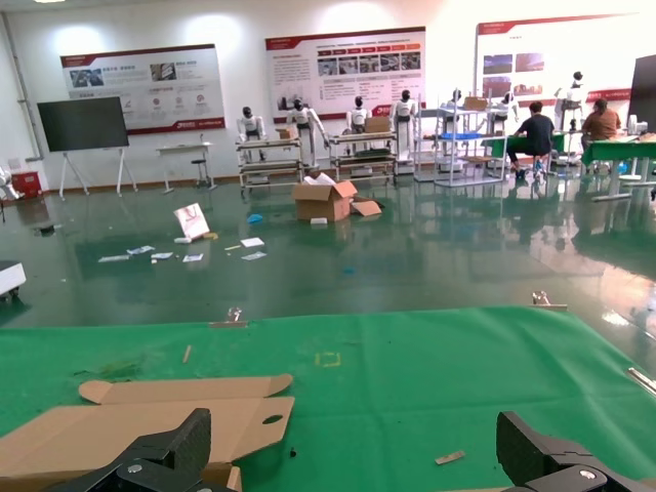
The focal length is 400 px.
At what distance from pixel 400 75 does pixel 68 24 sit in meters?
5.22

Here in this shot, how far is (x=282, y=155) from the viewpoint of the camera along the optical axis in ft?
22.11

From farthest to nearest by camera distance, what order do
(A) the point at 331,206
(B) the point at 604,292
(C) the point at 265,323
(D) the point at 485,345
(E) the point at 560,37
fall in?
(E) the point at 560,37 → (A) the point at 331,206 → (B) the point at 604,292 → (C) the point at 265,323 → (D) the point at 485,345

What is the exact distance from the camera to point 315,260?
3514 millimetres

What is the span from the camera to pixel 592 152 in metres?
3.79

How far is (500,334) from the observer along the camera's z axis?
663mm

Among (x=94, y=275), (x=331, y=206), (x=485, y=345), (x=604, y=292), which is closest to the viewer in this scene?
(x=485, y=345)

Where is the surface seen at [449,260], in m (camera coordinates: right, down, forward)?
(1.008, 0.105, 3.398)

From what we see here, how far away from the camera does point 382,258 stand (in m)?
3.51

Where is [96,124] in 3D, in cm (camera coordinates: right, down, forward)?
(-363.9, -193.4, 620.4)

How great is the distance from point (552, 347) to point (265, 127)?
22.142 feet

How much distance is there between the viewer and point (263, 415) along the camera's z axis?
0.48 m

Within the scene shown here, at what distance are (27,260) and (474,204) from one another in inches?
198.15

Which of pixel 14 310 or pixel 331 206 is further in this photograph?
pixel 331 206

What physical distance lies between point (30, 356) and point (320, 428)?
21.88 inches

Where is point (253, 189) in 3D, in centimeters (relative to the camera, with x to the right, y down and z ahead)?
(-128.6, -99.8, 675.8)

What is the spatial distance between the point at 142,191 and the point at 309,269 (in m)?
4.93

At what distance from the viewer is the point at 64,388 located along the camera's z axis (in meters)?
0.60

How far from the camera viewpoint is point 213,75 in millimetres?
6464

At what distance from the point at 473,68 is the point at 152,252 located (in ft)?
18.90

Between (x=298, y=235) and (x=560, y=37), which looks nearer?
(x=298, y=235)

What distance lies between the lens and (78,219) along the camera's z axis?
5.29m

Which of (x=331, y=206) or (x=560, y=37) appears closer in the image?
(x=331, y=206)
